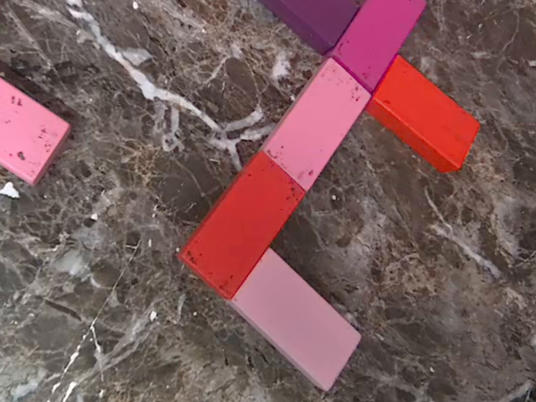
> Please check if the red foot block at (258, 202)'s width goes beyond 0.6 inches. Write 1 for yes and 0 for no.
1
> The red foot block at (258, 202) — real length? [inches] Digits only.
2.4
